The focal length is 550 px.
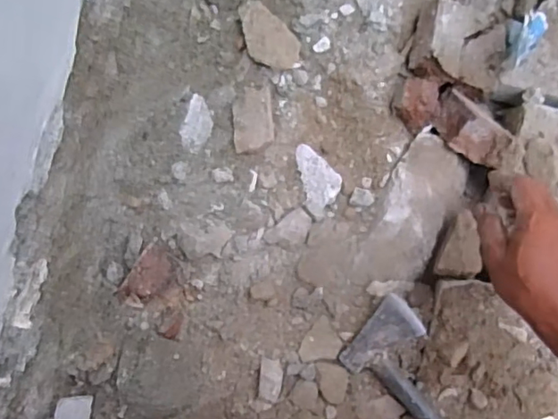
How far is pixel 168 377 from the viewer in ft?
1.89

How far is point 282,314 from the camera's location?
0.61 m

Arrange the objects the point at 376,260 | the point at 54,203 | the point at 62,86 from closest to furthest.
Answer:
the point at 62,86 → the point at 54,203 → the point at 376,260

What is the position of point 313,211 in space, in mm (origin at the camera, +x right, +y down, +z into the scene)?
(41, 3, 628)

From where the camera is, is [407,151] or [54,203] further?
[407,151]

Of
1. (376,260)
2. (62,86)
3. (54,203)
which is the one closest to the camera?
(62,86)

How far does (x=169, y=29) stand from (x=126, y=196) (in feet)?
0.67

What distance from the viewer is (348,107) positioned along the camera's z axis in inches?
26.11

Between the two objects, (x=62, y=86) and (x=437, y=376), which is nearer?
(x=62, y=86)

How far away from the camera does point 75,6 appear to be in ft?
1.59

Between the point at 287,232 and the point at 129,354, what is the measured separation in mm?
217

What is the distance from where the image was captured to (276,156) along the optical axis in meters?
0.65

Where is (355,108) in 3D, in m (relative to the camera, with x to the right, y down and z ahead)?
(0.093, -0.118, 0.661)

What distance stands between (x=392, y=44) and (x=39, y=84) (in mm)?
398

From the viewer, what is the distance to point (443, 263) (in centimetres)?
60.3

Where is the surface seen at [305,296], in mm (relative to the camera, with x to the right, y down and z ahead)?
(31, 99, 618)

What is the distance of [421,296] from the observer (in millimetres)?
615

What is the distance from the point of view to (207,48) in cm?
67.5

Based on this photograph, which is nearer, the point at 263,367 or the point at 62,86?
the point at 62,86

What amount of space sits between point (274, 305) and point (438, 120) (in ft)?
0.94

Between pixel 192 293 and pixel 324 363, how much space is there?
16.8 centimetres

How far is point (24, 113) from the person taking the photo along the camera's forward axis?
1.479ft

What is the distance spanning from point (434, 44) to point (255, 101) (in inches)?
8.50
